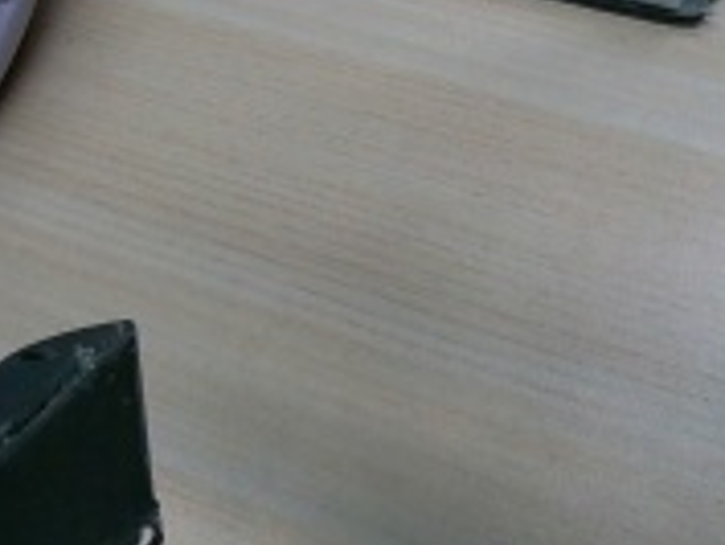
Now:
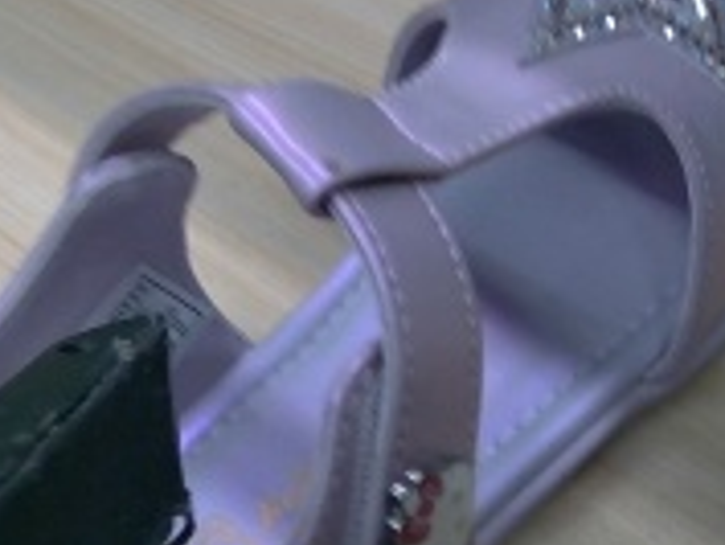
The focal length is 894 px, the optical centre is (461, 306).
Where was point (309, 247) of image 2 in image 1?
out of view
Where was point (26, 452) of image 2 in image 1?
on the gripper
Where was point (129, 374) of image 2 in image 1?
on the gripper
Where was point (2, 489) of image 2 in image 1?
on the gripper
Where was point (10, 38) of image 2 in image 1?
out of view
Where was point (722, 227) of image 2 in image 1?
out of view
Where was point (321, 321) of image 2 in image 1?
out of view
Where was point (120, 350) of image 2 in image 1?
on the gripper
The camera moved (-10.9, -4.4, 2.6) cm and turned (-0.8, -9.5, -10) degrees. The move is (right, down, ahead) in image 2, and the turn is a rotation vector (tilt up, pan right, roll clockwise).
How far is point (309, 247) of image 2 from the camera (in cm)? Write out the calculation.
In image 1: out of view, so can't triangulate
Estimated depth ≈ 17.3 cm
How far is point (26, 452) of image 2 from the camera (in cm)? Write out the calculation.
In image 1: it moves with the camera, so can't triangulate
Estimated depth ≈ 6.6 cm
